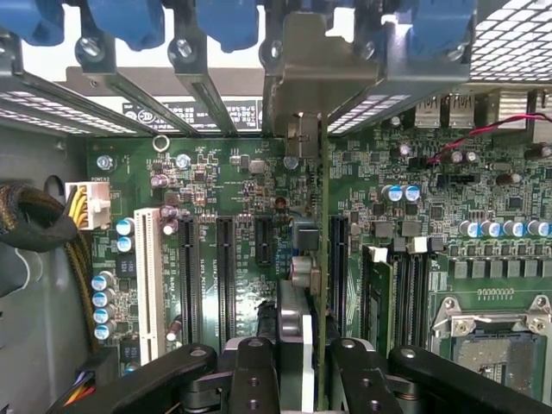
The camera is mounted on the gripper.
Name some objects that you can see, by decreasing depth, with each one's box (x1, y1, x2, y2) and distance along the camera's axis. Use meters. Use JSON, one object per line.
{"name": "cylindrical capacitor", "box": [527, 220, 550, 237], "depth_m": 0.189}
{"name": "black expansion slot", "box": [216, 216, 236, 352], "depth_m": 0.187}
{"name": "black expansion slot", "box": [178, 216, 203, 344], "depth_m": 0.186}
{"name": "cylindrical capacitor", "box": [503, 220, 525, 237], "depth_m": 0.186}
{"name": "cylindrical capacitor", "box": [480, 220, 501, 237], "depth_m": 0.185}
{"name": "cylindrical capacitor", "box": [459, 221, 480, 238], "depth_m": 0.184}
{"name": "black expansion slot", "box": [254, 216, 273, 267], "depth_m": 0.184}
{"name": "cylindrical capacitor", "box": [382, 185, 403, 202], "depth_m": 0.181}
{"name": "cylindrical capacitor", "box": [401, 185, 421, 202], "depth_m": 0.181}
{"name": "cylindrical capacitor", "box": [524, 146, 552, 160], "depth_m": 0.181}
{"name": "black expansion slot", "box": [329, 216, 348, 336], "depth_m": 0.180}
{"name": "cylindrical capacitor", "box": [495, 172, 522, 185], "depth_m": 0.180}
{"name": "cylindrical capacitor", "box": [94, 320, 116, 341], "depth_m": 0.180}
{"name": "cylindrical capacitor", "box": [93, 304, 115, 323], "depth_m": 0.179}
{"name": "cylindrical capacitor", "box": [116, 236, 135, 253], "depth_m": 0.179}
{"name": "cylindrical capacitor", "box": [91, 271, 114, 292], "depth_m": 0.178}
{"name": "cylindrical capacitor", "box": [91, 288, 115, 308], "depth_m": 0.178}
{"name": "white PCI slot", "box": [134, 208, 166, 366], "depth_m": 0.172}
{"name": "blue plastic clip", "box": [88, 0, 165, 51], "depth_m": 0.065}
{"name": "blue plastic clip", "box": [0, 0, 65, 47], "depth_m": 0.064}

